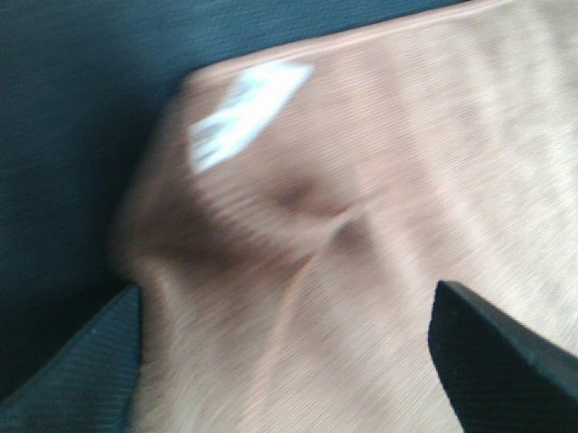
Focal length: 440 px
Measured left/right from the fingertips, the white tag at (265,86) sits 0.6 centimeters to the left.
The forward distance from the fingertips along the approach axis to the white tag at (265,86) is 4.1 centimeters.
Judging by the wrist camera, the tool tip reaches alignment with the white tag at (265,86) by moving up.
